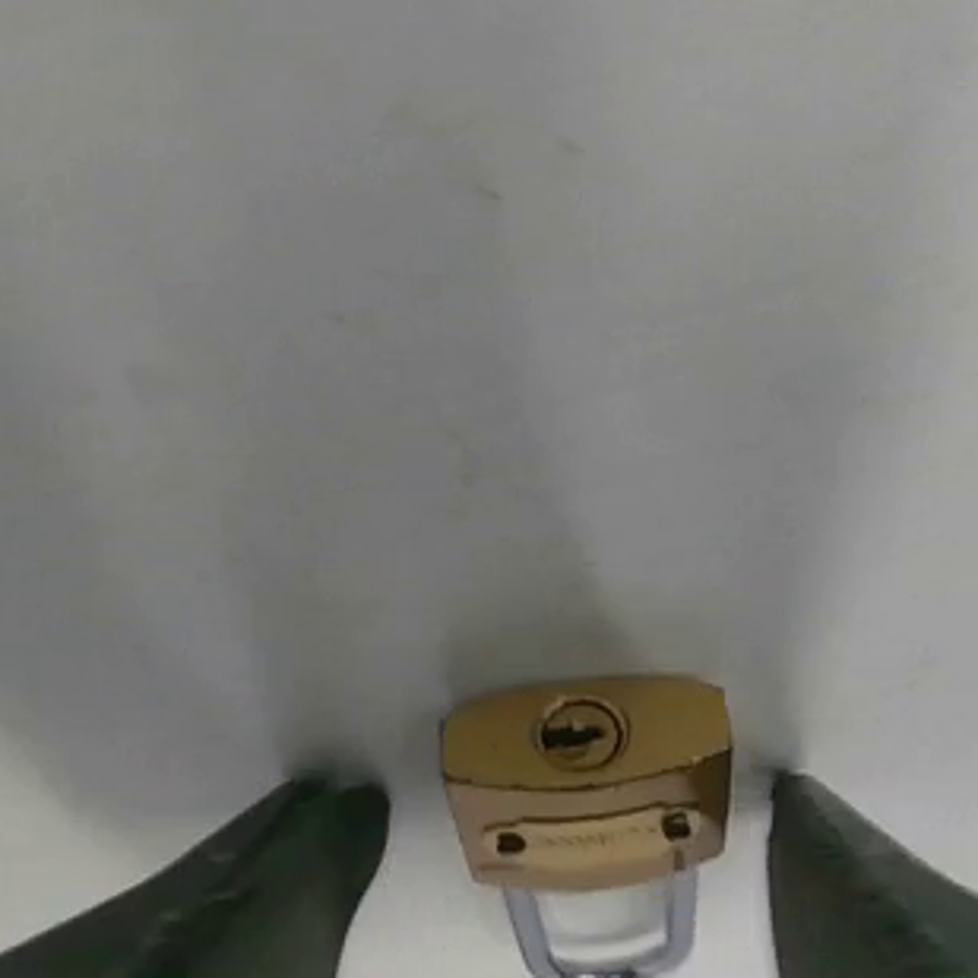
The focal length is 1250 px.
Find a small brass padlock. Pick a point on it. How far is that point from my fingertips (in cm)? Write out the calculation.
Where the fingertips would meet: pixel (549, 805), depth ≈ 14.9 cm
Small brass padlock: pixel (593, 783), depth ≈ 12.7 cm
Forward = object depth - fingertip depth = 12.7 - 14.9 = -2.2 cm
Right of the fingertips ≈ 0.4 cm
Down from the fingertips ≈ -0.5 cm
Straight-line distance = sqrt(forward^2 + right^2 + down^2) = sqrt((-2.2)^2 + 0.4^2 + (-0.5)^2) = 2.3 cm
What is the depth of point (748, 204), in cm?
8.2
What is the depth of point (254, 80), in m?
0.074
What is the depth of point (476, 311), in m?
0.089
